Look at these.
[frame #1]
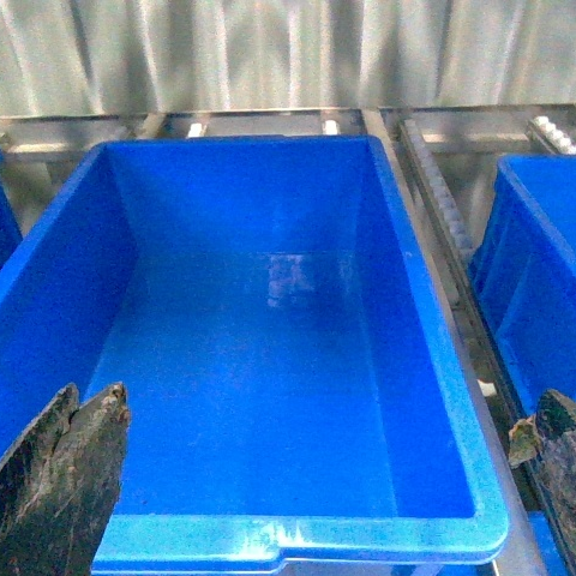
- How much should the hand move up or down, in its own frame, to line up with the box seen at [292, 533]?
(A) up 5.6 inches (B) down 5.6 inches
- B
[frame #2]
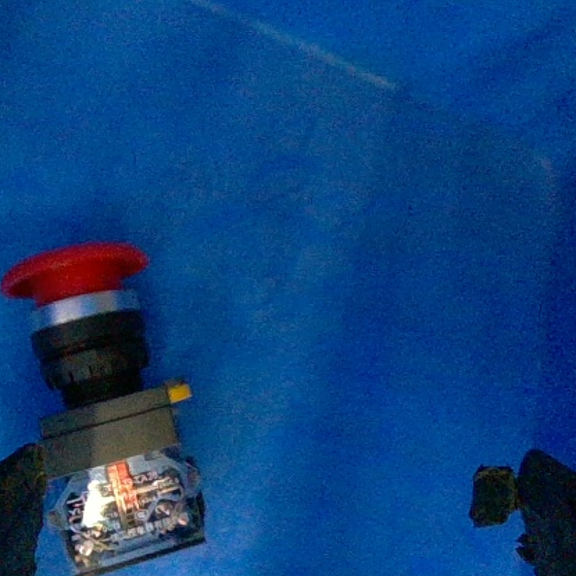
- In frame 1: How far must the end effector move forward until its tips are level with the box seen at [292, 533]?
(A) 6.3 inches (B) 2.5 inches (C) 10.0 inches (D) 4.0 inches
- B
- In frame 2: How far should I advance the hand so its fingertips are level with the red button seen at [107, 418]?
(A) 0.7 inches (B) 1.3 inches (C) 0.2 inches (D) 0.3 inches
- B
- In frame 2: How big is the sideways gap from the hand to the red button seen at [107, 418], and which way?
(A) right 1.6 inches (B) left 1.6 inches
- B
